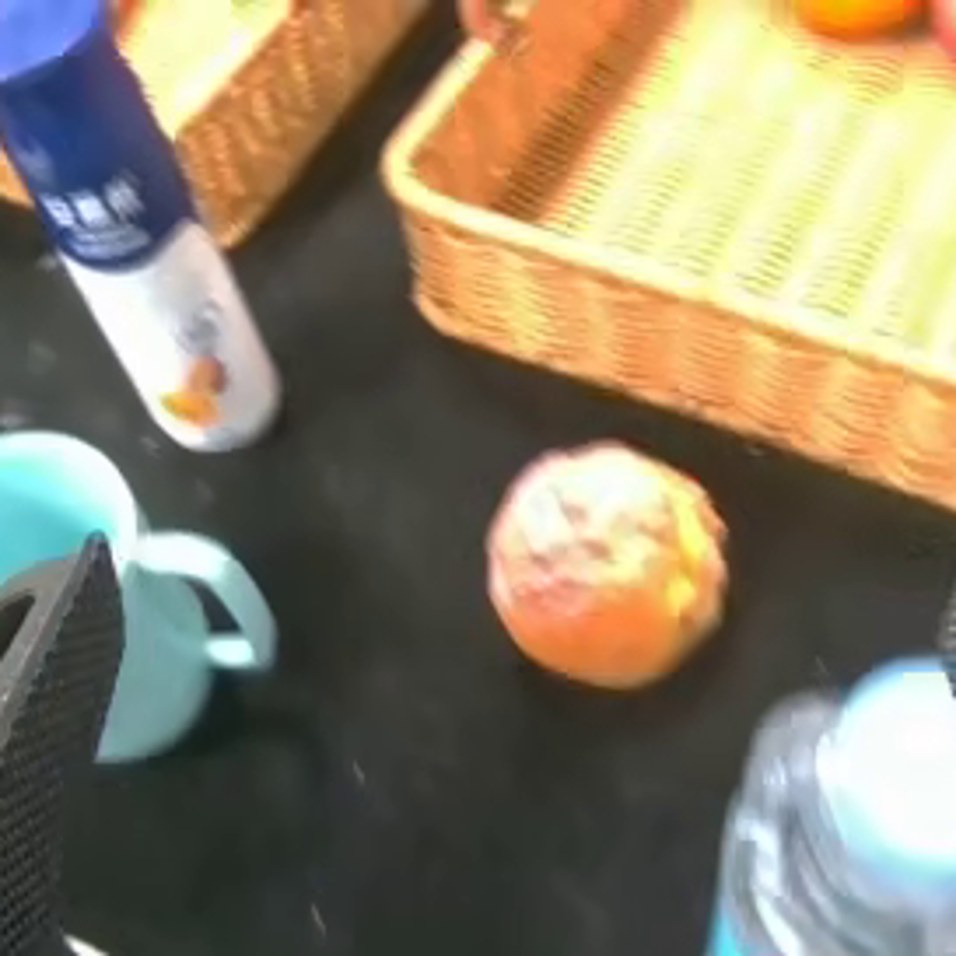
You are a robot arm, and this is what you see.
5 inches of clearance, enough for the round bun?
Yes.
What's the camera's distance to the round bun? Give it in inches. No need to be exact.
14
